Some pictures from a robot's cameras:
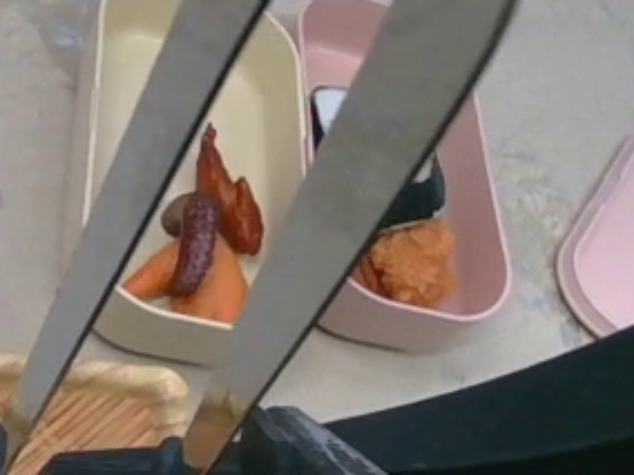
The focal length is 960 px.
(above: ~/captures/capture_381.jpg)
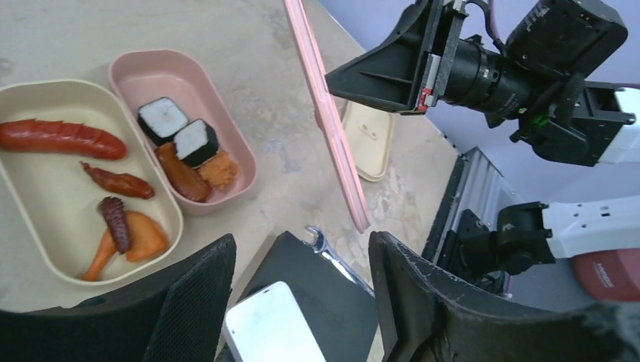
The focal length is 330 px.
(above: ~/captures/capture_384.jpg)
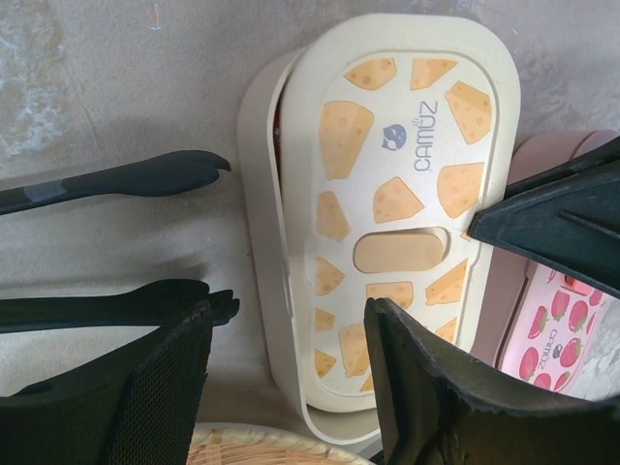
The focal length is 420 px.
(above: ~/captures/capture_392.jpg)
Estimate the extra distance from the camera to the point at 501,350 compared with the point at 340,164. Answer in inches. By about 3.4 inches.
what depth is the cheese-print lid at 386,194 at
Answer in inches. 6.7 inches.
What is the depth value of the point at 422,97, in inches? 6.4 inches.
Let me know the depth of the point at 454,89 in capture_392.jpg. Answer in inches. Its depth is about 6.5 inches.
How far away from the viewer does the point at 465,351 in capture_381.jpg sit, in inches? Approximately 19.3 inches.
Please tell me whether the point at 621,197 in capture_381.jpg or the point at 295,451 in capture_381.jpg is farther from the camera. My answer is the point at 621,197 in capture_381.jpg.
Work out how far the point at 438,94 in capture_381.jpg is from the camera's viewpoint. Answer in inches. The depth is 3.4 inches.
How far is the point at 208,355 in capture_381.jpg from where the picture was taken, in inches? The camera is 15.5 inches from the point at 208,355 in capture_381.jpg.
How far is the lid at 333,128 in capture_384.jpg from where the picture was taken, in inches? It's roughly 8.2 inches from the lens.
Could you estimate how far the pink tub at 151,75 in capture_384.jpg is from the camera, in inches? The depth is 14.9 inches.
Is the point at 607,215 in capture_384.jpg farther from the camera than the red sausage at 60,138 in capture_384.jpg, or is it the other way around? The farther one is the point at 607,215 in capture_384.jpg.
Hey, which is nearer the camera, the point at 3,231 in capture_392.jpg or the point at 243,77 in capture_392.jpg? Closer: the point at 3,231 in capture_392.jpg
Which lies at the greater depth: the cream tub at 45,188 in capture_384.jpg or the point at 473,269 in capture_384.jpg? The more distant is the point at 473,269 in capture_384.jpg.
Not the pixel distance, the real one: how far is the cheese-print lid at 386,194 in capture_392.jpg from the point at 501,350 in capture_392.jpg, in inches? Straight line: 5.6 inches.
